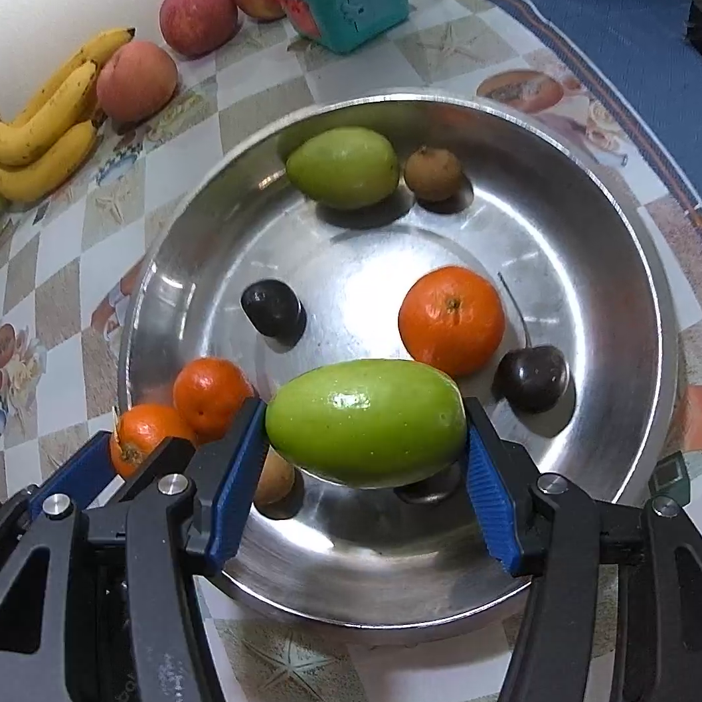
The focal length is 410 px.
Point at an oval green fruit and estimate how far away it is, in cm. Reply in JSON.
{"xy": [372, 422], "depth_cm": 9.6}
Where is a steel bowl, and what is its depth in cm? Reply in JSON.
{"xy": [368, 566], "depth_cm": 14.0}
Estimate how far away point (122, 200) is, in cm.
26.0
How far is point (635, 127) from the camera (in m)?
0.174
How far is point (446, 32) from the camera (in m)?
0.234
